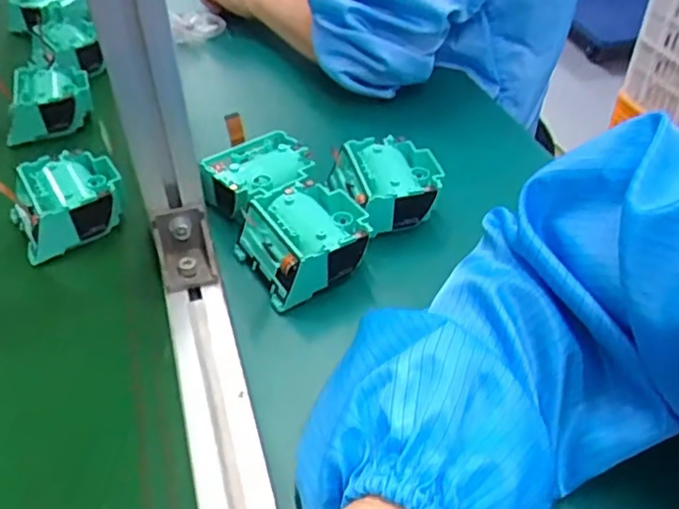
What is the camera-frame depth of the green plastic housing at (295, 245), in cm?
43.0
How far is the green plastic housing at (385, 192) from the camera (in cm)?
47.4
